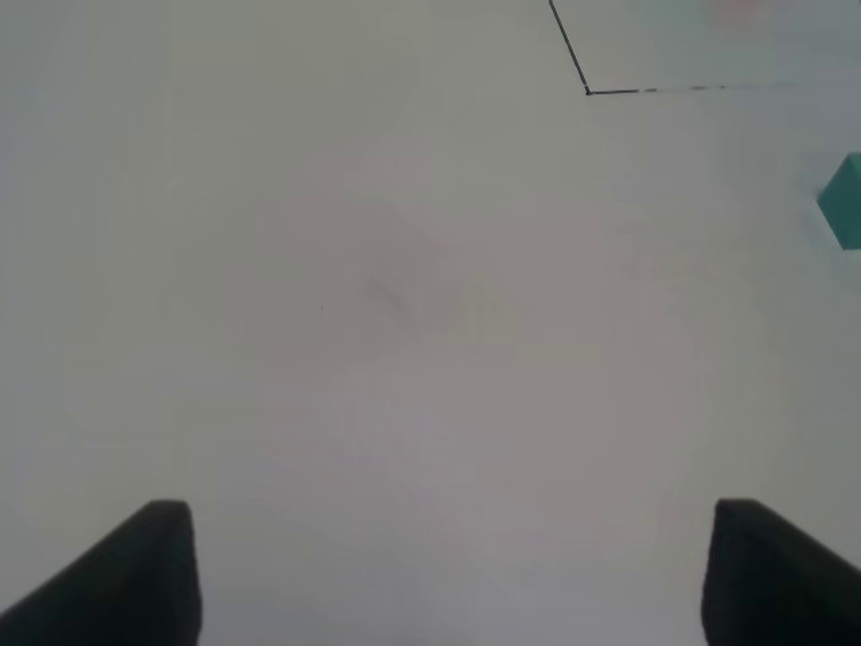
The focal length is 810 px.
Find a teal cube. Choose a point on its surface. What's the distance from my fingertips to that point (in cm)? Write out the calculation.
Where the fingertips would meet: pixel (460, 527), depth ~ 12.4 cm
Teal cube: pixel (841, 195), depth ~ 46.4 cm
Forward = object depth - fingertip depth = 46.4 - 12.4 = 34.0 cm
Right of the fingertips ~ 22.4 cm
Down from the fingertips ~ -10.5 cm
Straight-line distance = sqrt(forward**2 + right**2 + down**2) = sqrt(34.0**2 + 22.4**2 + (-10.5)**2) = 42.0 cm
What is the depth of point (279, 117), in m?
0.49
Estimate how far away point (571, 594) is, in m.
0.34
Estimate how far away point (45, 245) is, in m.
0.42
